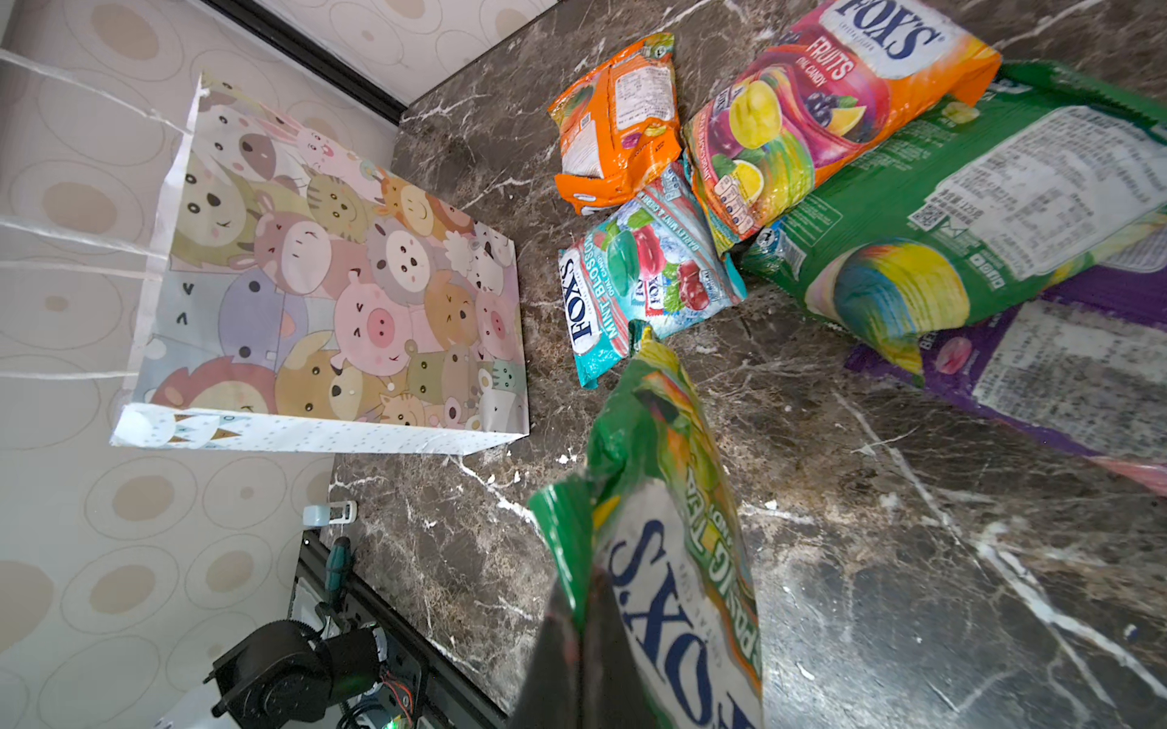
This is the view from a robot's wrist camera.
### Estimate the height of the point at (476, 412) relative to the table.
~6.7cm

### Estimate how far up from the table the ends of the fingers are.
~20.8cm

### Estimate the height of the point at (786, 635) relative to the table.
~0.0cm

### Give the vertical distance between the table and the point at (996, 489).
~0.0cm

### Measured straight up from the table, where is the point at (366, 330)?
~16.6cm

